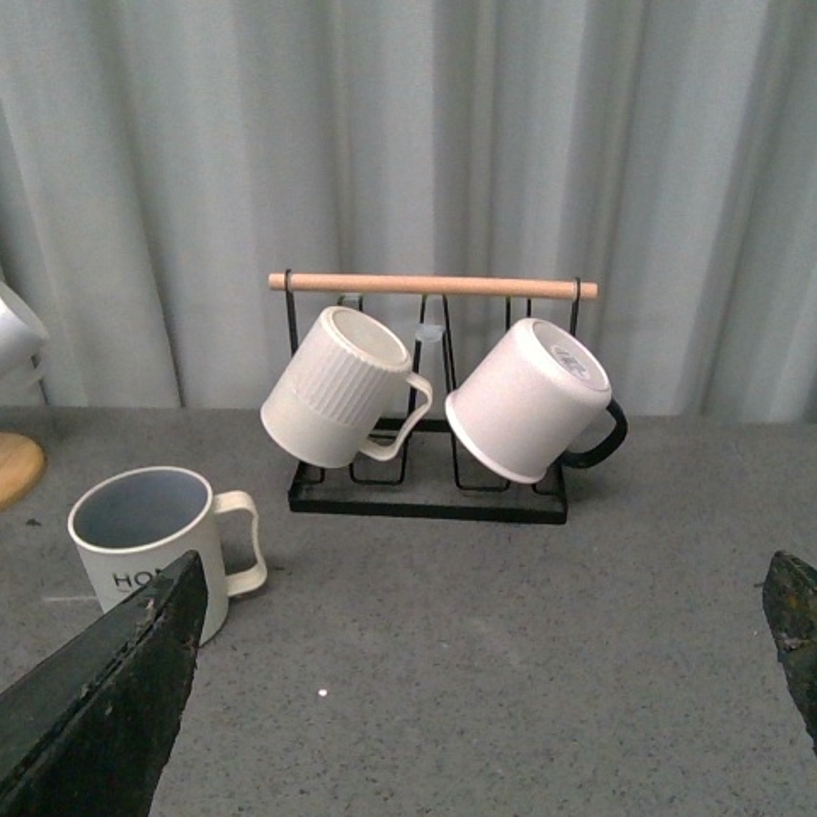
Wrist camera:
What is the distance that the fingertips are from the cup at pixel (140,518)? Use mm. Roughly is fine. Reply in plain English. Distance from the fingertips to the cup at pixel (140,518): 392 mm.
